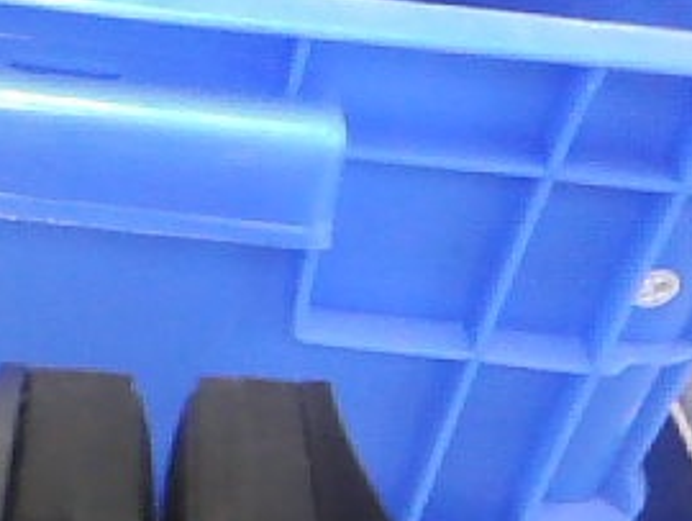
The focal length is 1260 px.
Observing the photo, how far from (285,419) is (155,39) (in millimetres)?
126

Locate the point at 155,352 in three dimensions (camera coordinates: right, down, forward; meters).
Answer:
(-0.042, 0.021, 0.278)

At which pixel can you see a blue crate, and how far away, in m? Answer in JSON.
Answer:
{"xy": [60, 8], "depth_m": 0.211}

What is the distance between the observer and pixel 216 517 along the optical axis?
0.098 m

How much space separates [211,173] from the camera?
0.757 ft

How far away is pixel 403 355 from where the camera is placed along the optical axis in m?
0.287

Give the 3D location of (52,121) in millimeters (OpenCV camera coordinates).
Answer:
(-52, -25, 221)

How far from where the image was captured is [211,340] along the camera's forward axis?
0.277 m

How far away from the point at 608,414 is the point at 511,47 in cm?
11.5

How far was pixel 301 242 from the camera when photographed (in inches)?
9.50

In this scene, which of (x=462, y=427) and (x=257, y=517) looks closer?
(x=257, y=517)

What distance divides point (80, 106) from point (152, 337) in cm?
6.9

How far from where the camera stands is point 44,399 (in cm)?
11.2

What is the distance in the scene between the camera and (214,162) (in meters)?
0.230

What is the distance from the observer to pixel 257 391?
116 mm

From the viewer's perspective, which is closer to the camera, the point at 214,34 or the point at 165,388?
the point at 214,34

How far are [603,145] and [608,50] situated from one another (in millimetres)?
27

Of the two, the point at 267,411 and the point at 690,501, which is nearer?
the point at 267,411
